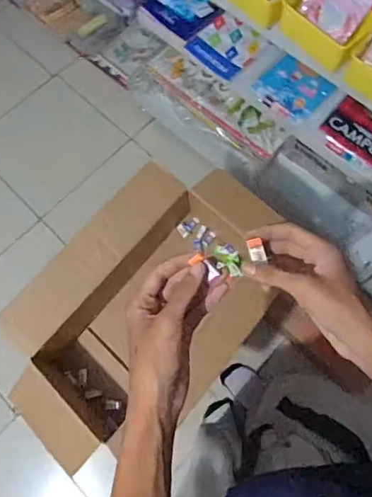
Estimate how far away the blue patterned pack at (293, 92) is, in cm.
112.6
